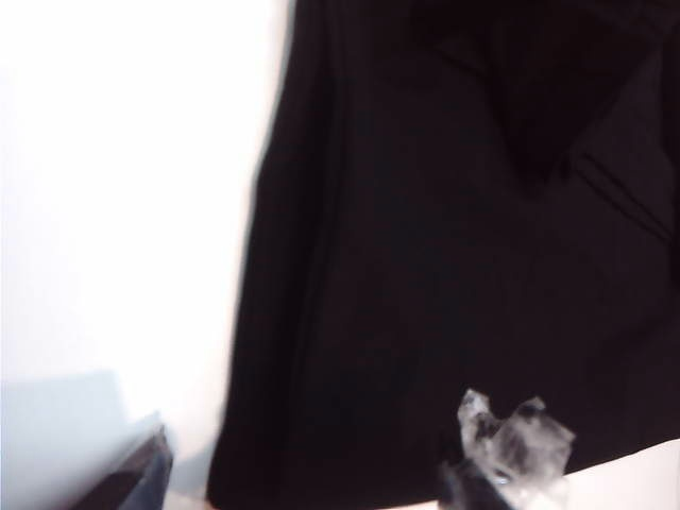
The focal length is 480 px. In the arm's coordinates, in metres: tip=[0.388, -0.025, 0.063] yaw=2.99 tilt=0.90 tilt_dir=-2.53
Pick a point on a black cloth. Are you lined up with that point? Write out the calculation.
Black cloth: pixel (446, 244)
Spot straight below the gripper: (227, 417)
Gap right in the image ~ 0.080 m
Gap up in the image ~ 0.049 m
Image right, in the arm's axes = (cos(yaw), sin(yaw)) = (cos(2.99), sin(2.99)) = (-0.989, 0.151)
Image up, in the arm's axes = (-sin(yaw), cos(yaw)) = (-0.151, -0.989)
Move = gap right * image right + gap up * image up = 0.080 * (-0.989, 0.151) + 0.049 * (-0.151, -0.989) = (-0.087, -0.036) m
Target = tip + move = (0.388, -0.025) + (-0.087, -0.036) = (0.301, -0.061) m
Length of the move = sqrt((-0.087)**2 + (-0.036)**2) = 0.094 m
Lined up (within 0.02 m)? 0.094 >= 0.02, so no
